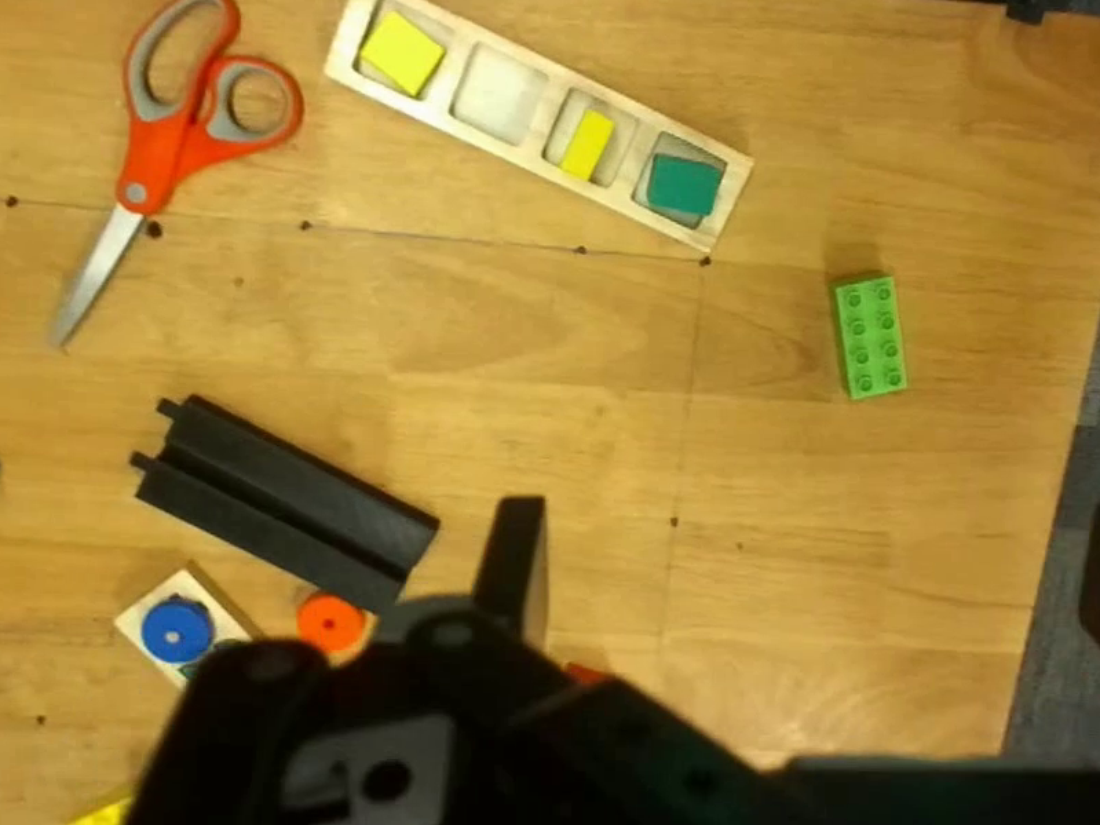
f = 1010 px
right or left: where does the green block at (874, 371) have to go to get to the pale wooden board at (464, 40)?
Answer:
left
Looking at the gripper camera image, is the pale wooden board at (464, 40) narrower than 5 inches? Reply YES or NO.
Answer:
YES
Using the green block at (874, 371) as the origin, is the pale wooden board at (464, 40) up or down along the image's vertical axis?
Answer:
up
